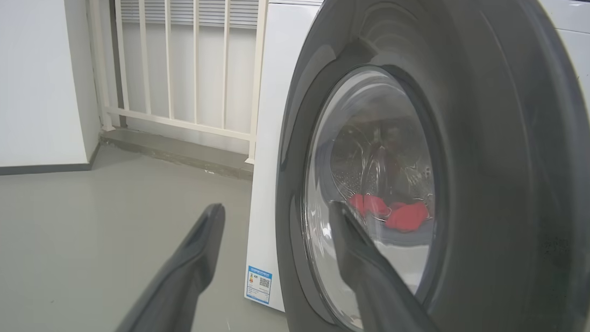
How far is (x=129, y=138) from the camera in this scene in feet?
4.86

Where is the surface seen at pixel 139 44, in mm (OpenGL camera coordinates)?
(-814, 637, -1313)

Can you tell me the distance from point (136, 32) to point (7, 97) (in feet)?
2.17

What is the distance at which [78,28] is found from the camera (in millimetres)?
1148

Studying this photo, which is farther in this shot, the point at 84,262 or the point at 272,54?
the point at 84,262

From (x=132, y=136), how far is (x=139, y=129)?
0.07m

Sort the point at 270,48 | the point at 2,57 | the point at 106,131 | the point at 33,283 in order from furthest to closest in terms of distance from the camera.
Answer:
the point at 106,131
the point at 2,57
the point at 33,283
the point at 270,48

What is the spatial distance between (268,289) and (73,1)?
58.56 inches

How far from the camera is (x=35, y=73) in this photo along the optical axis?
1066 millimetres

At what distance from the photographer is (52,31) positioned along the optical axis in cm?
103.7

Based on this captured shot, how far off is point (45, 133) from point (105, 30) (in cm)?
61.5

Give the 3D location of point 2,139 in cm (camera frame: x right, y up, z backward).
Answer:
(-138.6, 13.0, -110.0)

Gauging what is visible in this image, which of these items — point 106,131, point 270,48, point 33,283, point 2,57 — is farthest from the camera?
point 106,131

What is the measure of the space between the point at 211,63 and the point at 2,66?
0.92 m

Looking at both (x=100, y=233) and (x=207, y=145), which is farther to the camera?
(x=207, y=145)

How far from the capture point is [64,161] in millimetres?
1227

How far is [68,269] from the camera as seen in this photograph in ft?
2.32

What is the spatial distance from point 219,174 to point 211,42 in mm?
657

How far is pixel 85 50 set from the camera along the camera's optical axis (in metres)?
1.22

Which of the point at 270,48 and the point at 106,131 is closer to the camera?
the point at 270,48

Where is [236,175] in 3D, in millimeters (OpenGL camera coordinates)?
(-304, -50, -1356)

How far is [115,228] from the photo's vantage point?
2.951 feet

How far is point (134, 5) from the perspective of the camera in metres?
1.25
